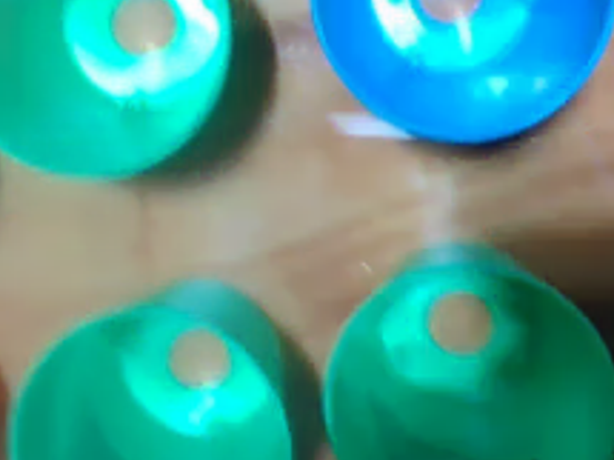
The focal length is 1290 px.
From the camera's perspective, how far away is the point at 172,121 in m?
0.403

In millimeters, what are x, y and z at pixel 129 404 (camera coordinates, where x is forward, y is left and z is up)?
(434, 60, -59)

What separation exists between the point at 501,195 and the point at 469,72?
1.66 inches

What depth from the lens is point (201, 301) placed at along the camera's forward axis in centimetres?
39.8

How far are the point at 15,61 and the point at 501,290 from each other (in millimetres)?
170

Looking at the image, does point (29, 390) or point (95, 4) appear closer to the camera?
point (29, 390)

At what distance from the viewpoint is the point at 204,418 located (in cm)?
44.0

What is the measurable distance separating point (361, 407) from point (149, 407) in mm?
91

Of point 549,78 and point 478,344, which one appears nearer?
point 549,78

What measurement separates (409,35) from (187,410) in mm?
147

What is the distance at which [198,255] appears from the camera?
43.3 centimetres

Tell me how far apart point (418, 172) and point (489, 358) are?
66 mm

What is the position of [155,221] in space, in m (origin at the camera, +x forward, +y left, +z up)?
(0.432, 0.051, 0.003)

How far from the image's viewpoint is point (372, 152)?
423 mm

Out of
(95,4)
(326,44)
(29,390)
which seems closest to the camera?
(326,44)

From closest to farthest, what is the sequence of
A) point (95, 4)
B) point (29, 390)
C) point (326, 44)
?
point (326, 44), point (29, 390), point (95, 4)

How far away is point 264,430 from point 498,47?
14.4 cm

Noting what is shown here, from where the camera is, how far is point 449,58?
412 millimetres

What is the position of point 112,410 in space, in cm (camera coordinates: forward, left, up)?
(42.3, 6.4, -5.9)

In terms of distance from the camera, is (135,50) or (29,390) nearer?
(29,390)

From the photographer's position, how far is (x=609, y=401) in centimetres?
33.8

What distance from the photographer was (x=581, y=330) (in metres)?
0.352

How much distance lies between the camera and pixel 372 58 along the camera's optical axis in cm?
38.5
